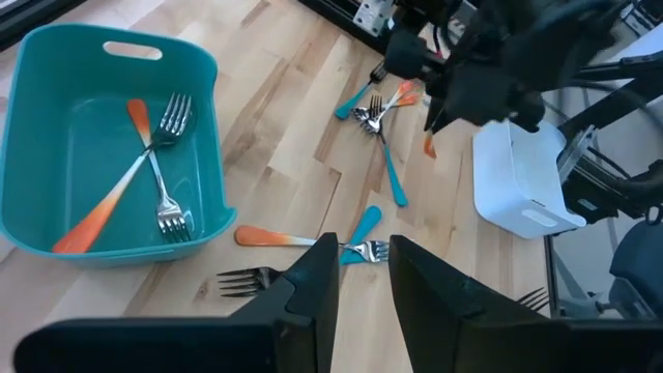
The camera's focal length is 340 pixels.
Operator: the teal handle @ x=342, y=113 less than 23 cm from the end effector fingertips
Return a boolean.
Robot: false
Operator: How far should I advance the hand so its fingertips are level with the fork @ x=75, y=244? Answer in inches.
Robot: Around 4.4 in to go.
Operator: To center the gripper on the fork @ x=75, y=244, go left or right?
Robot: Should be left.
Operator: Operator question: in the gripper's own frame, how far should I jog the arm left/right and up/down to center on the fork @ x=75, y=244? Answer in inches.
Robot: It's 7.6 in left and 2.4 in down in the gripper's frame.
